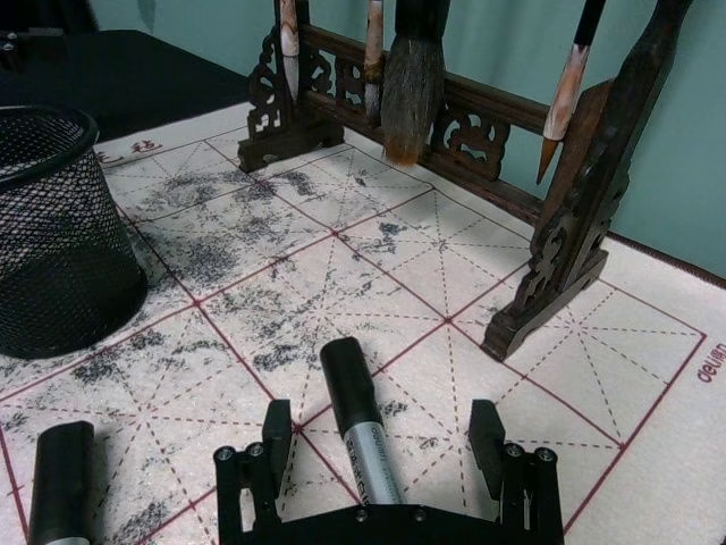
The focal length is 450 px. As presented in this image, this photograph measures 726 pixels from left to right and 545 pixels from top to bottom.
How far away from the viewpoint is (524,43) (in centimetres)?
31.4

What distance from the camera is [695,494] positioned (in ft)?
0.59

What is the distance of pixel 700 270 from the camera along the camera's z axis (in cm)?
28.3

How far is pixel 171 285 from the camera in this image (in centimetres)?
26.9

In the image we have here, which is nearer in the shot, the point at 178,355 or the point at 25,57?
the point at 178,355

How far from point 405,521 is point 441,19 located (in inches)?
8.38

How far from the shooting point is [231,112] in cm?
47.0

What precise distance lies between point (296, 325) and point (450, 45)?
25.9 centimetres

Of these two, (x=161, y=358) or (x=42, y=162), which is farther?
(x=161, y=358)

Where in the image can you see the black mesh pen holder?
(51, 227)

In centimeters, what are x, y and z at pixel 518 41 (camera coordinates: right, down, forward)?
(11.3, -16.5, 31.6)

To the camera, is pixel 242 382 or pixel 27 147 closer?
pixel 242 382

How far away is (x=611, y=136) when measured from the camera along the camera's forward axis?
0.18m

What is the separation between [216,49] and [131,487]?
592 millimetres

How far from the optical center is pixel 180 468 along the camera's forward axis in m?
0.18

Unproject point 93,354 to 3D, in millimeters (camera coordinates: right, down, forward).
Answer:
(-137, 42, 228)

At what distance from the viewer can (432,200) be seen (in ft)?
1.13

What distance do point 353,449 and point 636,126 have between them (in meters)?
0.17
